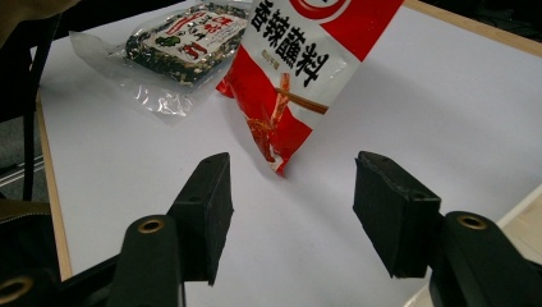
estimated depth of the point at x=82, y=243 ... 21.3 cm
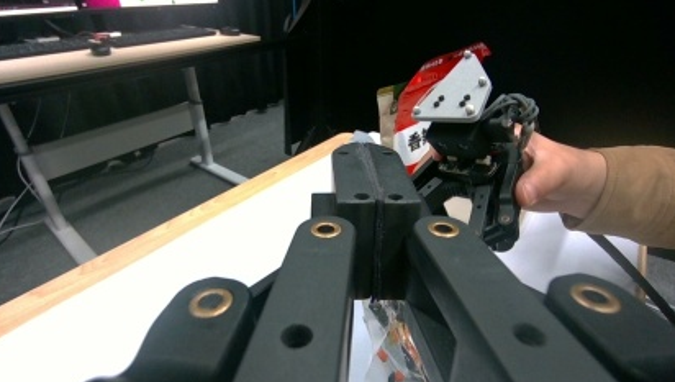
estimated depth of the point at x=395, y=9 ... 123.9 cm
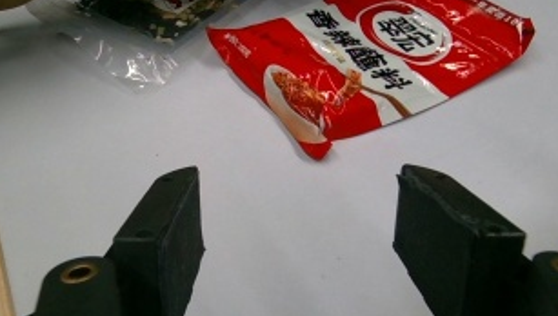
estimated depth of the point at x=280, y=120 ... 27.4 cm
